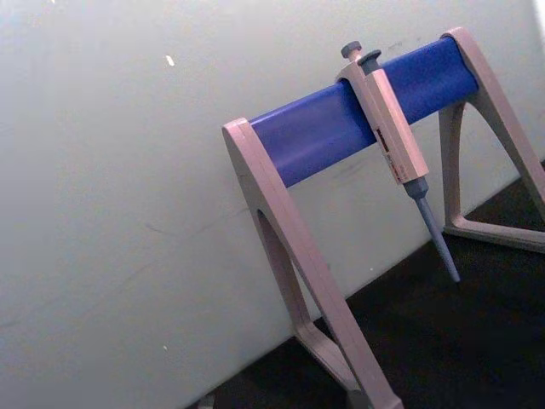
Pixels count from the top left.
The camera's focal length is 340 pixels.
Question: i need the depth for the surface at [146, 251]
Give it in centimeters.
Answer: 36.0 centimeters

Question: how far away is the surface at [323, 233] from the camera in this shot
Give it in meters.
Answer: 0.426 meters

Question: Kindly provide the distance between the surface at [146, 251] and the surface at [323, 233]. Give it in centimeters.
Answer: 21.1 centimeters

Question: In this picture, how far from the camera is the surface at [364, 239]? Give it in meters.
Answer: 0.446 meters

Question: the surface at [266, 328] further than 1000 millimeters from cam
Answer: nope

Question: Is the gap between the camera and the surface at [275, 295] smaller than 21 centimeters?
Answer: nope

